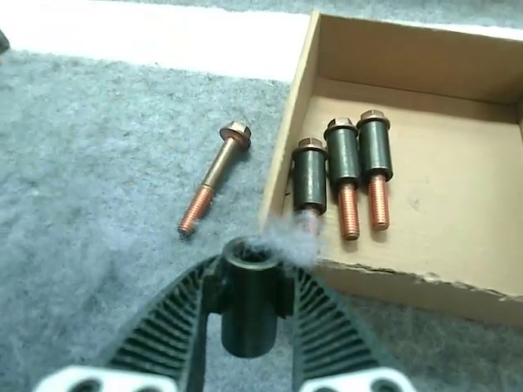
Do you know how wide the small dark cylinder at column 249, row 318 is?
0.015 m.
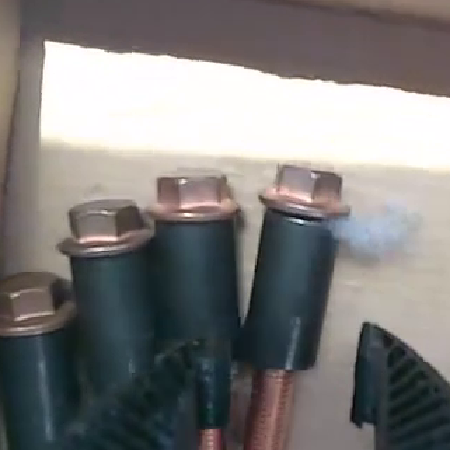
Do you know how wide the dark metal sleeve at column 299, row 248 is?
0.017 m.
